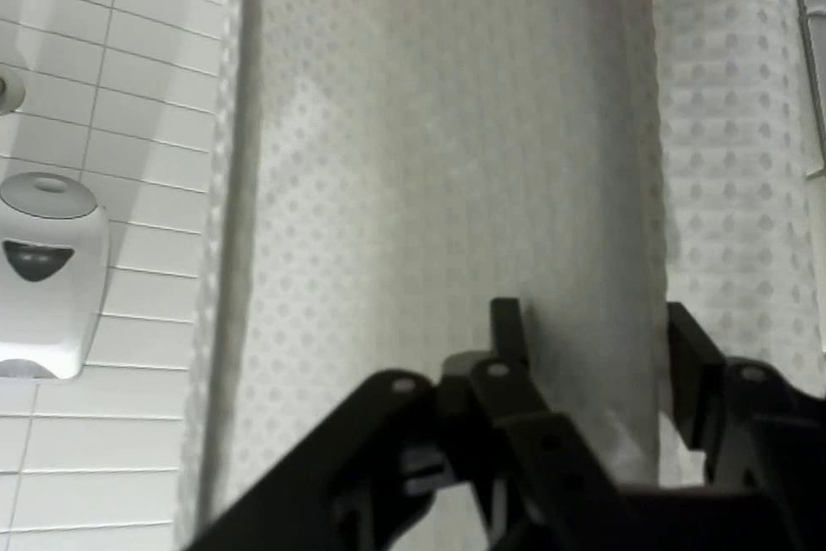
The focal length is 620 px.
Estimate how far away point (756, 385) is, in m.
0.122
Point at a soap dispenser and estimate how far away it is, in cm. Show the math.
Position in the image: (40, 244)
Endpoints: (22, 377), (48, 173)
Size in the image = √((48 − 22)² + (377 − 173)²) = 206 px
Physical size ≈ 27.1 cm
Distance = focal length × physical size ÷ size in the image = 620 × 27.1 ÷ 206 = 81.6 cm
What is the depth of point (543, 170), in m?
0.174
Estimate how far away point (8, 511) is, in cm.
78.7
